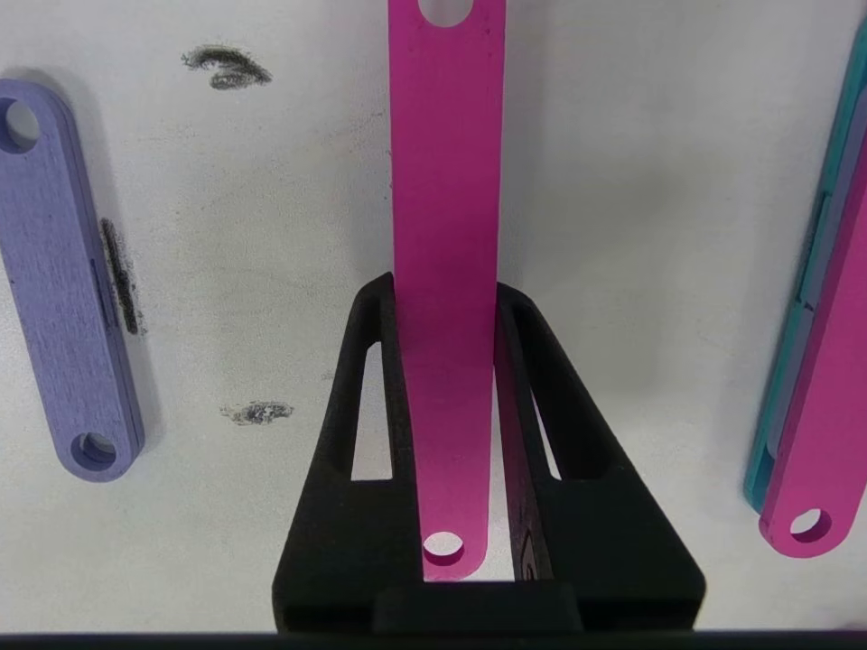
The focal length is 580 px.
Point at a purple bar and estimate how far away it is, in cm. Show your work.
Pixel: (56, 279)
Edges: (8, 78), (118, 478)
Apparent size = √((118 - 8)² + (478 - 78)²) = 415 px
Physical size ≈ 8.7 cm
Depth = focal length × physical size / apparent size = 580 × 8.7 / 415 = 12.2 cm
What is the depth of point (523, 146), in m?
0.120
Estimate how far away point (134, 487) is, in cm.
14.6
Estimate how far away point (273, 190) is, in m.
0.123
